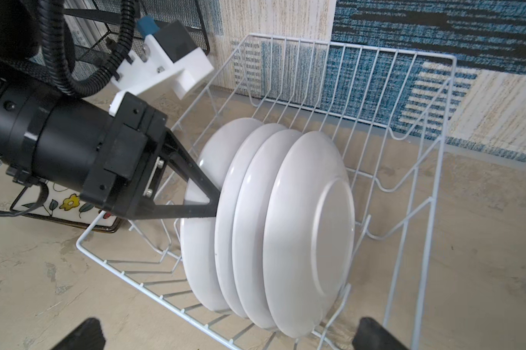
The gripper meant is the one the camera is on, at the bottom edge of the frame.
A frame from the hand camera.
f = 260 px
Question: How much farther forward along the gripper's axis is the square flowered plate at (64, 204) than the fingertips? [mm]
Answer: 321 mm

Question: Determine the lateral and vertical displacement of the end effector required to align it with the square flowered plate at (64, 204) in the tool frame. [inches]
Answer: 11.2 in left / 5.2 in down

